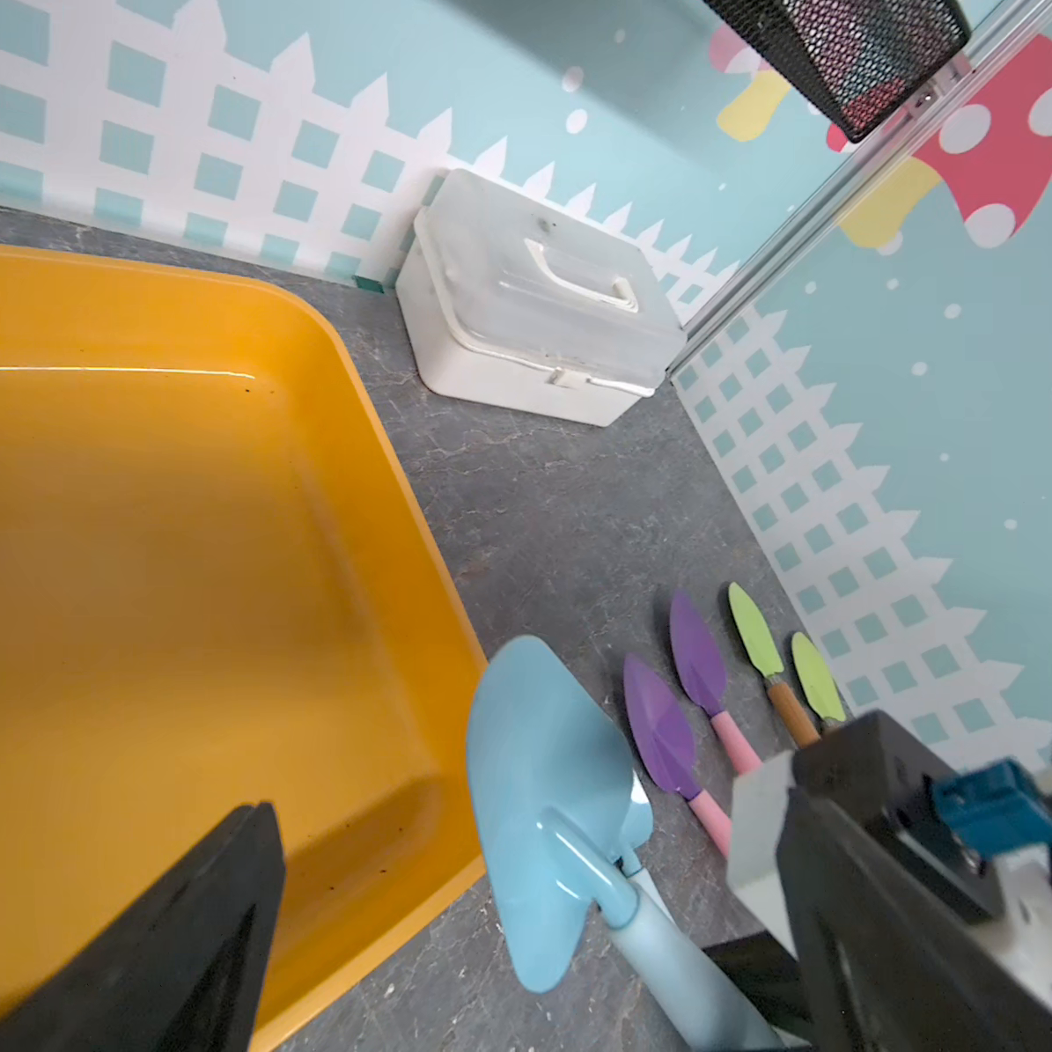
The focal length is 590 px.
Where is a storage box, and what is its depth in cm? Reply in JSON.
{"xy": [540, 316], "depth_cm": 49.9}
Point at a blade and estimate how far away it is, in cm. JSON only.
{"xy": [698, 658], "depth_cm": 56.3}
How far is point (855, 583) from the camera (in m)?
0.758
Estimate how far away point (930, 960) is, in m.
0.063
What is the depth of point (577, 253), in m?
0.553
